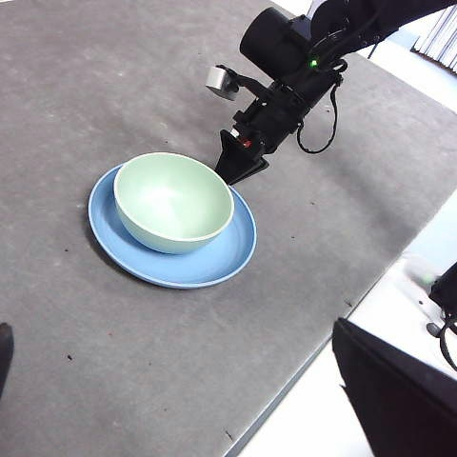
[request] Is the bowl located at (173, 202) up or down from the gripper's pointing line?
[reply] Down.
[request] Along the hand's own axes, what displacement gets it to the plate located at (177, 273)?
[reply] Right 0.2 cm, then down 14.0 cm, then forward 32.1 cm.
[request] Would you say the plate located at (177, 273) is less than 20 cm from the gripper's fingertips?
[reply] No.
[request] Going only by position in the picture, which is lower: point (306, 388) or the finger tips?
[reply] Point (306, 388).
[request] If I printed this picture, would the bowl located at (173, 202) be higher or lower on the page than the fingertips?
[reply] Higher.
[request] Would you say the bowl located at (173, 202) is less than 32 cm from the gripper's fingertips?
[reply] No.
